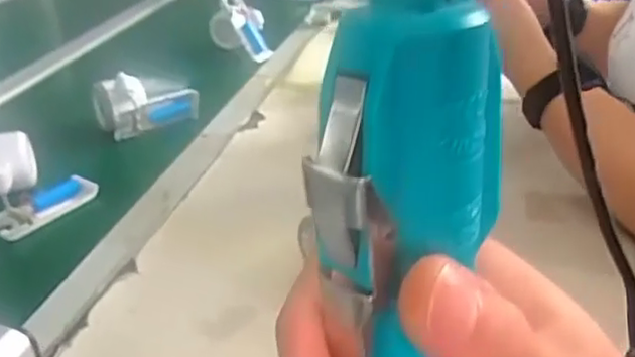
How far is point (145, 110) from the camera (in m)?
0.74
